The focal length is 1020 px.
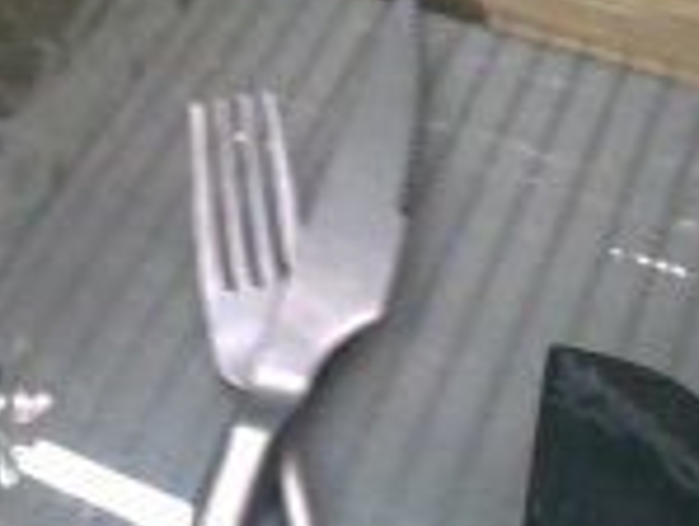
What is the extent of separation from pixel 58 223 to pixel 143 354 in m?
0.041

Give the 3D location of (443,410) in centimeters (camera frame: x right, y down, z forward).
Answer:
(1.8, 3.0, 21.0)

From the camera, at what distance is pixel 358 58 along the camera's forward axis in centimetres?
26.6

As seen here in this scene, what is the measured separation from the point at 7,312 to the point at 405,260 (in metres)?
0.088

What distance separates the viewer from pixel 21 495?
0.191 meters

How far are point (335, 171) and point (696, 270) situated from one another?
0.080 m

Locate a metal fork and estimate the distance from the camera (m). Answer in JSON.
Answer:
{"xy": [236, 246], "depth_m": 0.227}

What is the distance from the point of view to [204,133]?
0.811 feet

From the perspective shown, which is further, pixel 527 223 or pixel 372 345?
pixel 527 223

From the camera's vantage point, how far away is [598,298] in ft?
0.754

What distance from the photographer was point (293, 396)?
0.672 ft

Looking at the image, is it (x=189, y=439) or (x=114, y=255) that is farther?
(x=114, y=255)

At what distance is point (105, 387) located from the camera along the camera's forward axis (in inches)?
8.09

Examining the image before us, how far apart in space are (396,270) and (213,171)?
1.93 inches

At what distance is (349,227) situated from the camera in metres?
0.230

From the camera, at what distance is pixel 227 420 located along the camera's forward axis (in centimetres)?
20.4

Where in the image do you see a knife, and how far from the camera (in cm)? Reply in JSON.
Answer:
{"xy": [387, 129], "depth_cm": 25.0}

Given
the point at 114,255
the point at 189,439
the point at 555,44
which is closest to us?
the point at 189,439

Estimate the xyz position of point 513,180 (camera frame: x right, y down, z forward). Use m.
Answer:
(0.036, -0.018, 0.247)
